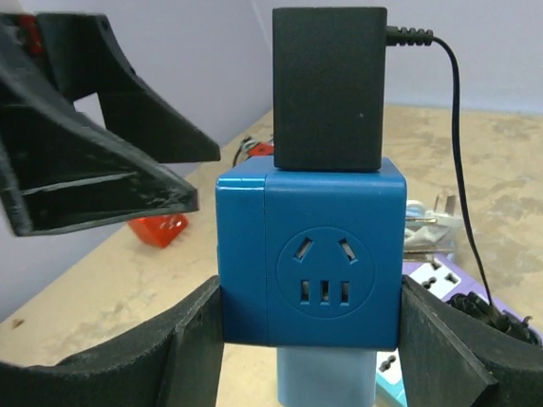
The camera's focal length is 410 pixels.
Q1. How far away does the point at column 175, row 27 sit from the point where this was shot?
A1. The point at column 175, row 27 sits about 76.3 centimetres away.

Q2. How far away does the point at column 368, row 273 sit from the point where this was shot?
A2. The point at column 368, row 273 sits about 12.2 centimetres away.

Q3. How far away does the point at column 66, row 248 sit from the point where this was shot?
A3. The point at column 66, row 248 sits about 70.9 centimetres away.

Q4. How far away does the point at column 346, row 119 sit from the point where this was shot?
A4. The point at column 346, row 119 sits about 12.5 centimetres away.

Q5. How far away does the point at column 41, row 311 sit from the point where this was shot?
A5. The point at column 41, row 311 sits about 63.7 centimetres away.

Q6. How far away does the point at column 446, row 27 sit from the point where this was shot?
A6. The point at column 446, row 27 sits about 59.9 centimetres away.

